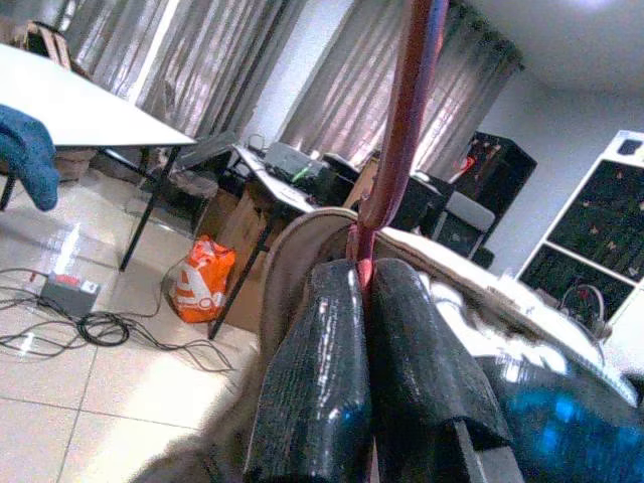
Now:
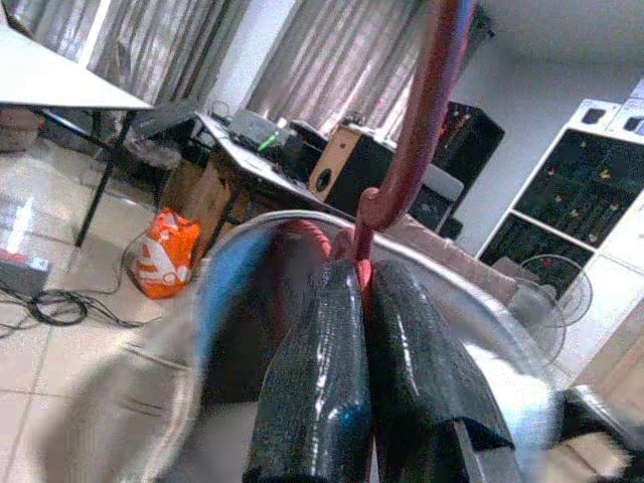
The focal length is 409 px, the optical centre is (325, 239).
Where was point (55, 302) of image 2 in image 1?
[101, 323]
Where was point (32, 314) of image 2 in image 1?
[81, 334]
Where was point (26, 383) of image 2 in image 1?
[74, 400]
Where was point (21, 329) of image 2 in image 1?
[71, 348]
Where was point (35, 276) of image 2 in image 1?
[84, 298]
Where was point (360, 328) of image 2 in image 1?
on the gripper
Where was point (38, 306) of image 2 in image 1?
[86, 327]
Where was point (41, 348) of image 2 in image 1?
[88, 367]
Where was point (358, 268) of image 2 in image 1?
on the gripper
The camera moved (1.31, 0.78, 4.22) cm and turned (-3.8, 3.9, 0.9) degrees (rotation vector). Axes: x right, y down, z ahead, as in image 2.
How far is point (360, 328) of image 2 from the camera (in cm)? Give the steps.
Same point in image 1: it moves with the camera, so can't triangulate
Depth by eye ≈ 7.0 cm
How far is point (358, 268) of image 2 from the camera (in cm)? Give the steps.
Same point in image 1: it moves with the camera, so can't triangulate
Depth by eye ≈ 9.5 cm
